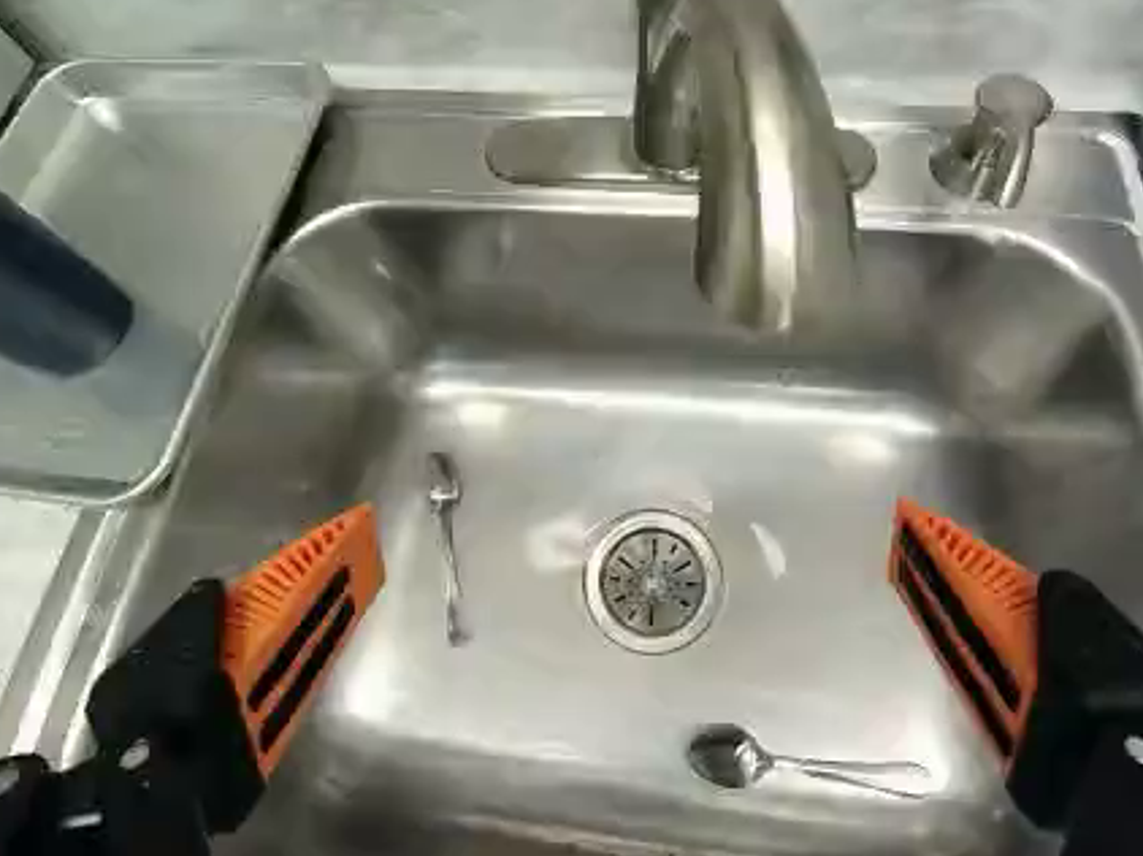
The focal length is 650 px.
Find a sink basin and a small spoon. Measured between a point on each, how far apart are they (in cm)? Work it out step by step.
Sink basin: at (486, 816), depth ≈ 46.8 cm
Small spoon: at (727, 757), depth ≈ 47.6 cm
Gap in the image plane ≈ 18.1 cm
Depth gap = 47.6 - 46.8 = 0.8 cm
Total distance = √(gap in the image plane² + depth gap²) = √(18.1² + 0.8²) = 18.1 cm
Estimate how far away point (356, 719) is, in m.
0.500
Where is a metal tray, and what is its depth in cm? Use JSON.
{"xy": [161, 166], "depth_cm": 47.4}
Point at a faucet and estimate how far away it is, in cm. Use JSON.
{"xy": [732, 107], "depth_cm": 19.2}
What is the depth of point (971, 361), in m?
0.480
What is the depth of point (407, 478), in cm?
56.4
